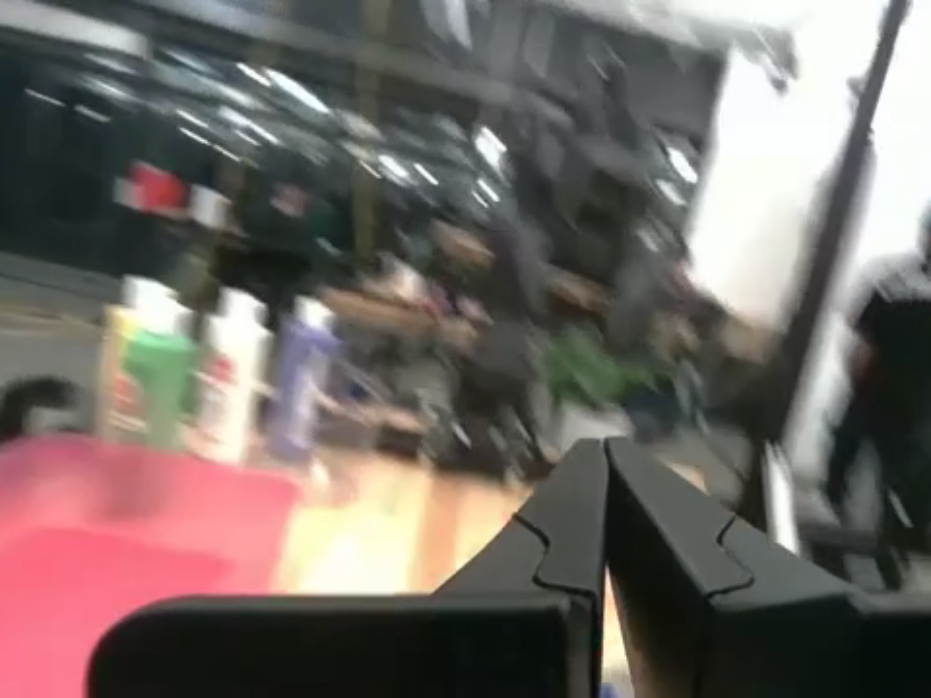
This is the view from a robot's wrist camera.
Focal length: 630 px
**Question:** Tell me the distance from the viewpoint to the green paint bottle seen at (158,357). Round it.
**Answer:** around 48 cm

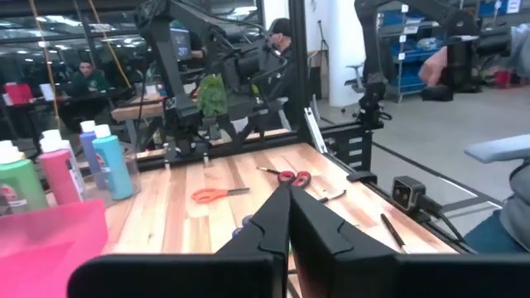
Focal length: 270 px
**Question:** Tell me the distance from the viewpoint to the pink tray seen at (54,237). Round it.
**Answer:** around 48 cm

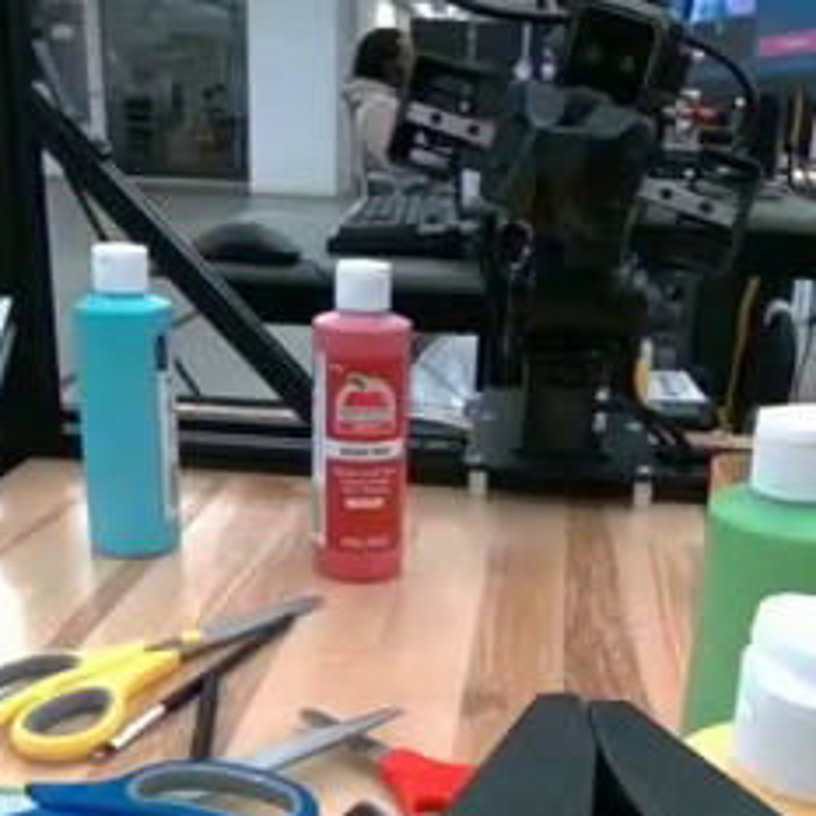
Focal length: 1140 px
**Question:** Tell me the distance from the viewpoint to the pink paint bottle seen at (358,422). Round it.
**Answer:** around 57 cm

